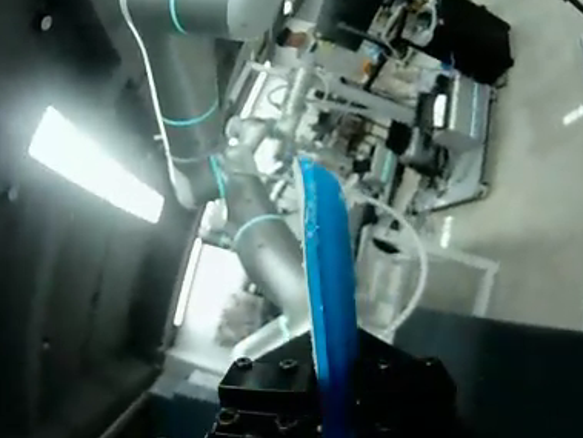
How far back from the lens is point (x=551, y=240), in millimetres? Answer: 959 millimetres.
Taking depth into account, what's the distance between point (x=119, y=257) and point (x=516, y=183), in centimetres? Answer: 415.4 centimetres.
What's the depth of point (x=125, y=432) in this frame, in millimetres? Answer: 3262 millimetres.
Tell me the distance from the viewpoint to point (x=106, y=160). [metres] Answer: 2.292 metres.
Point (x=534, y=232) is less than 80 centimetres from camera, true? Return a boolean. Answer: False
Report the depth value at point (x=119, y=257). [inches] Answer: 147.1 inches.
